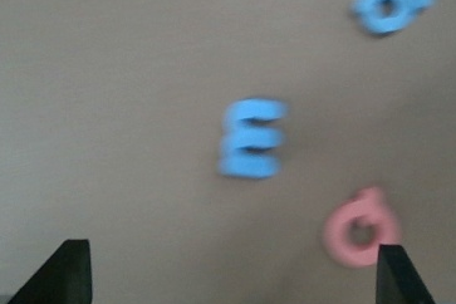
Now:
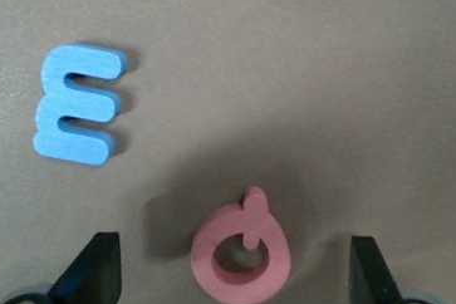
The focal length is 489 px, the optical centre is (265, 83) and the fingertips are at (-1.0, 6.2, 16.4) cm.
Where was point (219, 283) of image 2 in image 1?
[346, 251]
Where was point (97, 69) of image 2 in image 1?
[265, 114]
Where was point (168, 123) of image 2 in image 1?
[308, 147]
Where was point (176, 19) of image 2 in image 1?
[308, 79]
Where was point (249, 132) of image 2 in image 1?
[360, 150]
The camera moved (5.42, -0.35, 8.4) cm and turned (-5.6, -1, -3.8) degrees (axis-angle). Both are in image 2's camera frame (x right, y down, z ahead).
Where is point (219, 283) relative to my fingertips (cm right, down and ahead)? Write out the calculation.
Match in image 1: (346, 251)
Lens distortion: small
Corrected for the turn = (346, 251) rotated by (5.6, 1, 3.8) degrees = (343, 205)
Shift in x = 343 − 219 = 124 px
Pixels from centre = 343 − 265 = 78 px
Depth = (focal length × move right − pixels from centre × move ahead) ÷ shift = (489 × 5.42 − 78 × 8.4) ÷ 124 = (2650.38 − 655.2) ÷ 124 = 1995.18 ÷ 124 = 16.1 cm
Right of the camera = (x − centre x) × depth ÷ focal length = (219 − 265) × 16.1 ÷ 489 = -1.5 cm
Down from the camera = (y − centre y) × depth ÷ focal length = (283 − 83) × 16.1 ÷ 489 = 6.6 cm
From the fingertips = (right, down, depth) − fingertips = (-1.5, 6.6, 16.1) − (-1.0, 6.2, 16.4) = (-0.5, 0.4, -0.3) cm
Between the fingers? yes
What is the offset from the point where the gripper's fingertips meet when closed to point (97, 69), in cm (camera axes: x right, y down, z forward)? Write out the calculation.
Match in image 1: (265, 114)
Lens distortion: small
Corrected for the turn = (265, 114) rotated by (5.6, 1, 3.8) degrees = (273, 66)
Shift in x = 273 − 97 = 176 px
Pixels from centre = 273 − 265 = 8 px
Depth = (focal length × move right − pixels from centre × move ahead) ÷ shift = (489 × 5.42 − 8 × 8.4) ÷ 176 = (2650.38 − 67.2) ÷ 176 = 2583.18 ÷ 176 = 14.7 cm
Right of the camera = (x − centre x) × depth ÷ focal length = (97 − 265) × 14.7 ÷ 489 = -5.1 cm
Down from the camera = (y − centre y) × depth ÷ focal length = (69 − 83) × 14.7 ÷ 489 = -0.4 cm
From the fingertips = (right, down, depth) − fingertips = (-5.1, -0.4, 14.7) − (-1.0, 6.2, 16.4) = (-4.1, -6.6, -1.7) cm
Between the fingers? no
